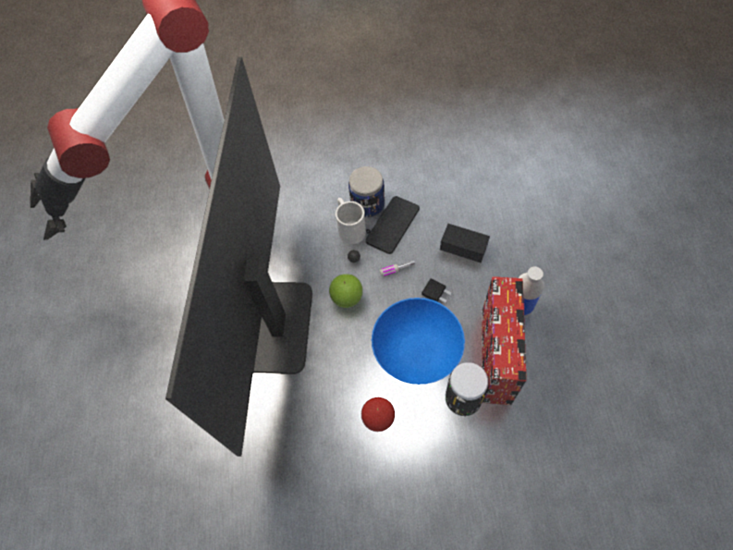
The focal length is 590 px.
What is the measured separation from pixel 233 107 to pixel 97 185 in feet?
2.394

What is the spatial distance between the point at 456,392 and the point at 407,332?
22.5 cm

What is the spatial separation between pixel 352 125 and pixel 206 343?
2.942ft

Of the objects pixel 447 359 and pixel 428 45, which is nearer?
pixel 447 359

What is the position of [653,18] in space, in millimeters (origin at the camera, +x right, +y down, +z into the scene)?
(841, -751, 1721)

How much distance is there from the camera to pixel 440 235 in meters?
1.411

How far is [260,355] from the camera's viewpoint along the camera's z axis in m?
1.279

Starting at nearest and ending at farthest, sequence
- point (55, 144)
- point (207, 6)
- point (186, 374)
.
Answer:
point (186, 374) < point (55, 144) < point (207, 6)

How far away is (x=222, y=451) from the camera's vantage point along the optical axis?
1196 millimetres

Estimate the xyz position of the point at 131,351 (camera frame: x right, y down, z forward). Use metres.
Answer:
(-0.523, 0.171, 1.309)

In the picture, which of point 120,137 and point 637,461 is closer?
point 637,461

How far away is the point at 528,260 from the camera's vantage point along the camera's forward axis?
136.7 centimetres

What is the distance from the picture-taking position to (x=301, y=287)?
4.433 feet

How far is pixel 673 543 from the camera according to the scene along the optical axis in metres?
1.077

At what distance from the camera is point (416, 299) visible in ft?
4.145

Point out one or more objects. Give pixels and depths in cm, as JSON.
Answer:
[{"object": "box", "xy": [504, 340], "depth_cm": 110.3}, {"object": "phone", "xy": [392, 225], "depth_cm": 142.1}, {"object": "jar", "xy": [466, 389], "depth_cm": 110.3}, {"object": "bowl", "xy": [418, 341], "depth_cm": 128.2}]

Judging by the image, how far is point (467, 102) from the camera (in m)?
1.605

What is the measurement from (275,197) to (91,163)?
416mm
